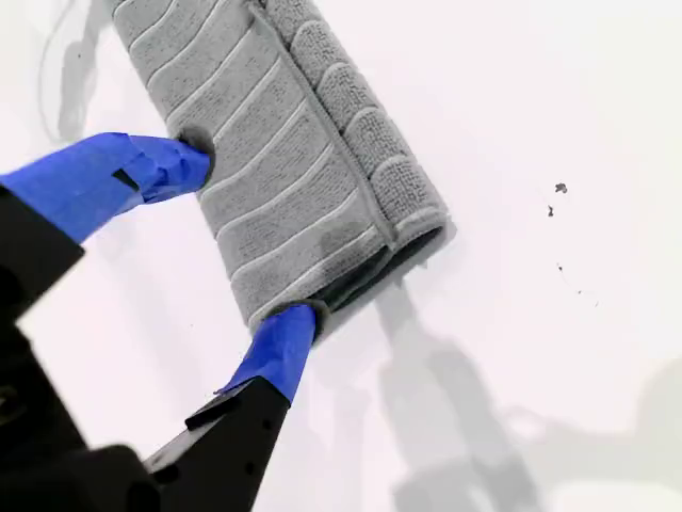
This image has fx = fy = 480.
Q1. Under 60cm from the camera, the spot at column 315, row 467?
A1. Yes

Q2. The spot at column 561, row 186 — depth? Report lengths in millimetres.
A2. About 185mm

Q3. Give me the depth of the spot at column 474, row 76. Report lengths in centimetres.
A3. About 20.2cm

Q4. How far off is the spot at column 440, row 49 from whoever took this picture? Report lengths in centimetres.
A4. About 21.1cm

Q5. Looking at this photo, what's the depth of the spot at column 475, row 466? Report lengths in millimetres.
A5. About 204mm

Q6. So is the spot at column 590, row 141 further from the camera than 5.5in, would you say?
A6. Yes

